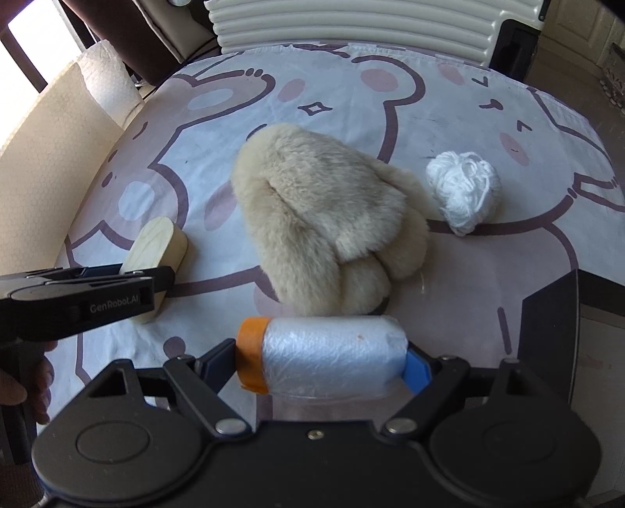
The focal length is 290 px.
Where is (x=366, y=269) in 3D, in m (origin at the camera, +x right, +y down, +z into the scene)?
(0.027, -0.001, 0.162)

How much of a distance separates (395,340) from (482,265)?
5.29 inches

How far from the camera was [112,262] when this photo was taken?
8.94 inches

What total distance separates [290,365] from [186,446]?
0.217 feet

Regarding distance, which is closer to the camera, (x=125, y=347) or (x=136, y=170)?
(x=125, y=347)

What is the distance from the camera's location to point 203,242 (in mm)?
224

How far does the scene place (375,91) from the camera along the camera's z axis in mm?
285

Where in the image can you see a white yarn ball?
(463, 190)

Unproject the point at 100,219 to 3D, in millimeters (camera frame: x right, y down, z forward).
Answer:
(-245, -57, 251)

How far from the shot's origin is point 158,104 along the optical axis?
0.32 meters

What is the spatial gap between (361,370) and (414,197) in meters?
0.13

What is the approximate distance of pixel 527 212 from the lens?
21.4 cm

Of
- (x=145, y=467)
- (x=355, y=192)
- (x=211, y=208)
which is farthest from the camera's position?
(x=211, y=208)

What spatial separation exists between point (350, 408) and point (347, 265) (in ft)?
0.27

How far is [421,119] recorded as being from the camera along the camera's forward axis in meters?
0.26

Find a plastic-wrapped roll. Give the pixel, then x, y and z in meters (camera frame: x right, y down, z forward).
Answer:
(332,348), at (0.005, 0.031, 0.111)

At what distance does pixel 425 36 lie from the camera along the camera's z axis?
301 millimetres

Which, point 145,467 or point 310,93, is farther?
point 310,93

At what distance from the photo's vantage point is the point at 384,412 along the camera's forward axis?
152 mm

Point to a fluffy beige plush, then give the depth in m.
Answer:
[324,219], 0.152 m

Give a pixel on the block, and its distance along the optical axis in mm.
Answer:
(156,246), 201 mm
